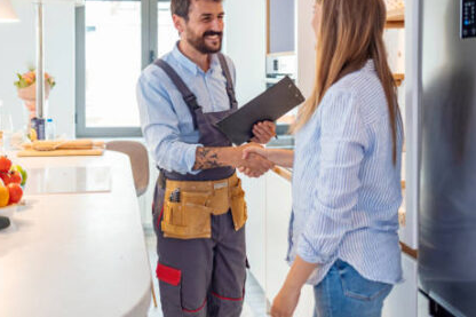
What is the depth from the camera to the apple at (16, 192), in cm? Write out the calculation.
Edges: (15, 183), (15, 204)
Physical span across the view ≈ 5.3 cm
Span in pixels = 204 - 183 = 21 px
Focal length ≈ 600 px
Depth = focal length · physical span / span in pixels = 600 · 5.3 / 21 = 151.4 cm
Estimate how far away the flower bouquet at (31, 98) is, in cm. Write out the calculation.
Edges: (17, 88), (33, 117)
Physical span across the view ≈ 19.4 cm
Span in pixels = √((33 - 17)² + (117 - 88)²) = 33 px
Depth = focal length · physical span / span in pixels = 600 · 19.4 / 33 = 352.7 cm
